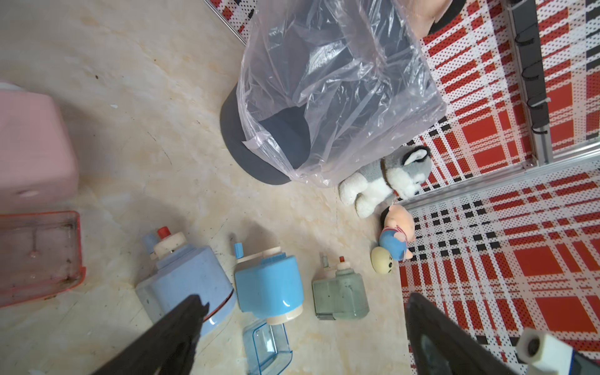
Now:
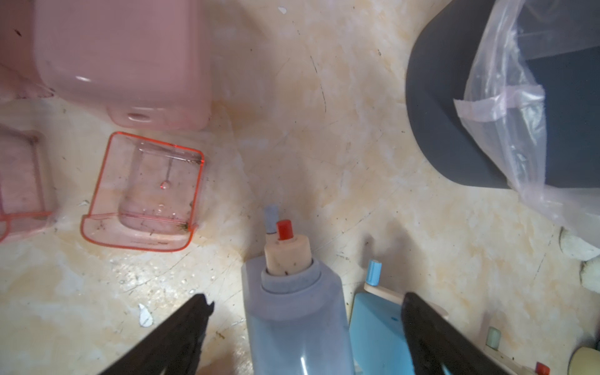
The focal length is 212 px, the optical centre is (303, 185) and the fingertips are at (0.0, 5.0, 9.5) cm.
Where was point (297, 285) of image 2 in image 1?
[181, 253]
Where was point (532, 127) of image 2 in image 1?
[274, 146]
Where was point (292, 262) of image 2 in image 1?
[175, 244]
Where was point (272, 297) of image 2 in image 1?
[166, 267]
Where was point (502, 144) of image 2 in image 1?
[269, 156]
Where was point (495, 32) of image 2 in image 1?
[242, 112]
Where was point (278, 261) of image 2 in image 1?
[165, 247]
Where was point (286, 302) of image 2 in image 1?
[176, 263]
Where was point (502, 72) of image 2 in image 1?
[251, 127]
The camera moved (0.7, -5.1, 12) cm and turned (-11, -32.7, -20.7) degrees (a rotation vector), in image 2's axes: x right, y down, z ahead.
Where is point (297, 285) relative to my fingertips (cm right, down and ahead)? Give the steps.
In image 1: (181, 253)
Lens distortion: small
Without the rotation = (181, 253) rotated by (11, 32.7, 20.7) degrees = (306, 184)
Shift in y = 184 - 285 = -101 px
Pixels from centre = 184 - 185 = -1 px
Depth = (focal length * move down - pixels from centre * move ahead) / shift = (212 * (-5.1) - (-1) * 12) / (-101) = (-1081.2 - (-12)) / (-101) = -1069.2 / (-101) = 10.6 cm
Right of the camera ~ -0.3 cm
Down from the camera ~ 4.7 cm
Offset = (right, down, depth) - fingertips = (-0.3, 4.7, 10.6) - (0.0, 5.0, 9.5) = (-0.3, -0.3, 1.1) cm
Between the fingers? maybe
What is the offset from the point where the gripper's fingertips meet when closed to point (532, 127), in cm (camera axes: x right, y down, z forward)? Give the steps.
In image 1: (274, 146)
Lens distortion: small
Without the rotation = (274, 146) rotated by (11, 32.7, 20.7) degrees = (430, 110)
Shift in x = 430 - 532 = -102 px
Pixels from centre = 430 - 303 = 127 px
Depth = (focal length * move right - pixels from centre * move ahead) / shift = (212 * 0.7 - 127 * 12) / (-102) = (148.4 - 1524) / (-102) = -1375.6 / (-102) = 13.5 cm
Right of the camera ~ 14.7 cm
Down from the camera ~ -3.5 cm
Offset = (right, down, depth) - fingertips = (14.7, -3.5, 13.5) - (0.0, 5.0, 9.5) = (14.7, -8.5, 4.0) cm
Between the fingers? no
